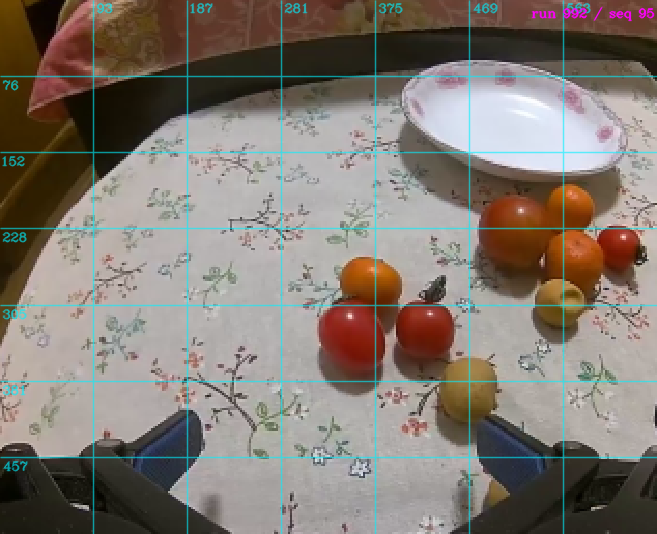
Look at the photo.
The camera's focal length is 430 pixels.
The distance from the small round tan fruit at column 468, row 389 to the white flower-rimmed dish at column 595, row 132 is 268 mm.
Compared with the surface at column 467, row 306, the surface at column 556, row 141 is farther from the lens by 83 mm.
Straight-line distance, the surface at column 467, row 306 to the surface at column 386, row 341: 49 mm.
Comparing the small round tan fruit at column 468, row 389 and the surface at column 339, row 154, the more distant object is the surface at column 339, row 154.
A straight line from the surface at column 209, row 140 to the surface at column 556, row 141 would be 298 mm long.
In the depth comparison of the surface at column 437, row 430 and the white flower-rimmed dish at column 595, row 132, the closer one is the surface at column 437, row 430.
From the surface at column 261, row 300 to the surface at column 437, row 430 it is 120 mm.
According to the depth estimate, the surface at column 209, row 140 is 366 mm from the camera.
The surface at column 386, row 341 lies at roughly 214 mm from the camera.
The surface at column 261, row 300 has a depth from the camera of 240 mm.
